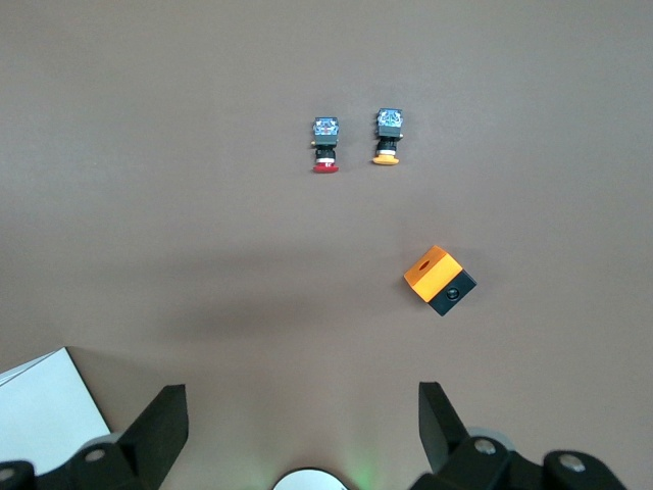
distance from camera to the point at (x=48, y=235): 63.8cm
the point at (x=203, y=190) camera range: 62.2cm
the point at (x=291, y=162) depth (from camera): 61.3cm
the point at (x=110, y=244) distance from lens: 64.0cm
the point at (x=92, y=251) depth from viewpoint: 64.3cm
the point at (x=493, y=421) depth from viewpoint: 68.5cm
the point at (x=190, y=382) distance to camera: 68.1cm
